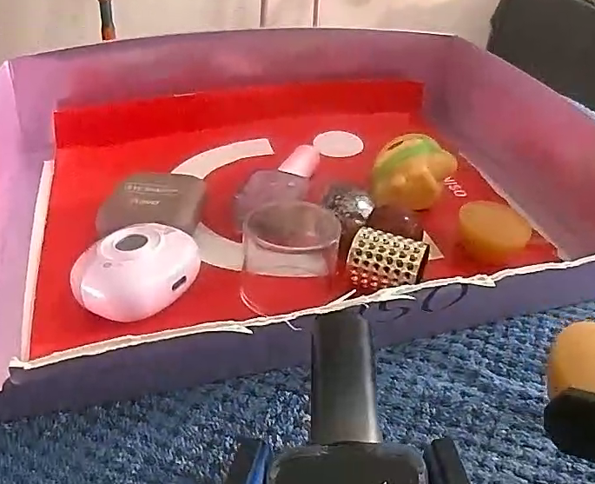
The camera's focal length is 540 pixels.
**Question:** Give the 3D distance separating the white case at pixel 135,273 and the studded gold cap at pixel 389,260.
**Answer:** approximately 9.9cm

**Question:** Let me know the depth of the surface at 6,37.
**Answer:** approximately 116.8cm

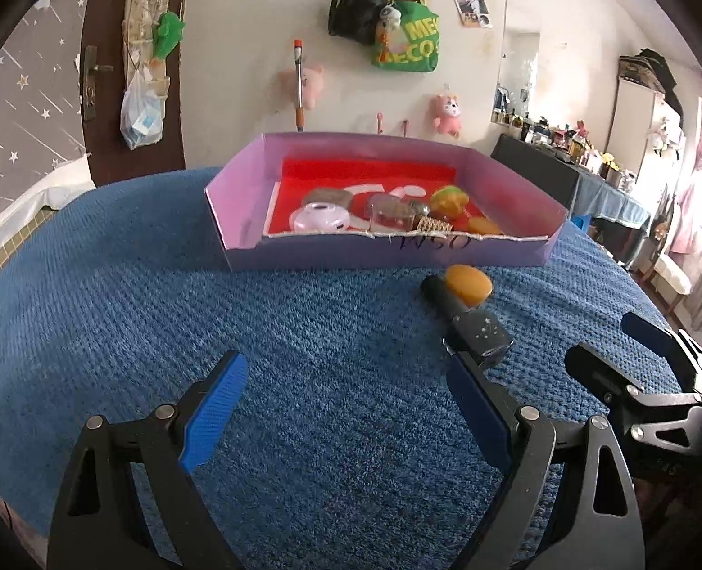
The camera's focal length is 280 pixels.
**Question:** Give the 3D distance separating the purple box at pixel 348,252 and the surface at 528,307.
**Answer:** approximately 15.3cm

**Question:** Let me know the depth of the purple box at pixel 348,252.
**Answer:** approximately 19.4cm

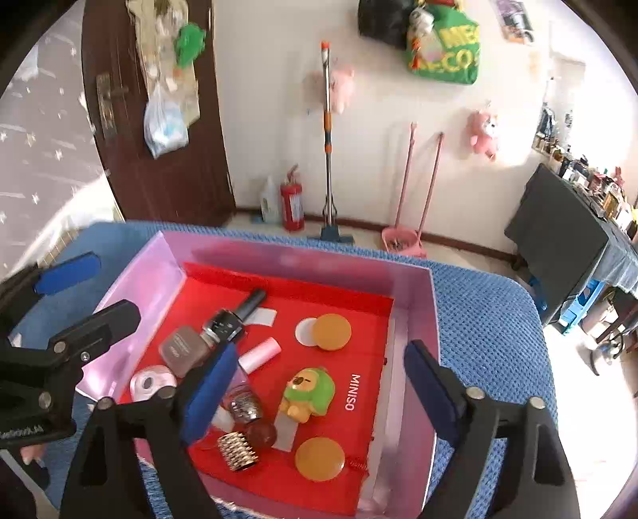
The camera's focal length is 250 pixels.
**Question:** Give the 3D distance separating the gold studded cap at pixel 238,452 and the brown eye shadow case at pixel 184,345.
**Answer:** approximately 11.8cm

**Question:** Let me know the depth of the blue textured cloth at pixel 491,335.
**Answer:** approximately 23.5cm

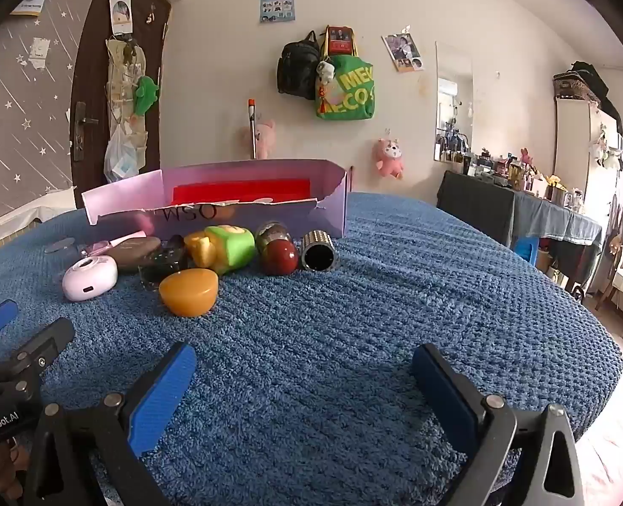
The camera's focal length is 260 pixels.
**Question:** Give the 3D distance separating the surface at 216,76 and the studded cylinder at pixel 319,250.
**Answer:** approximately 157.2cm

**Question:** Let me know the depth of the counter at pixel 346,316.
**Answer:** approximately 14.1cm

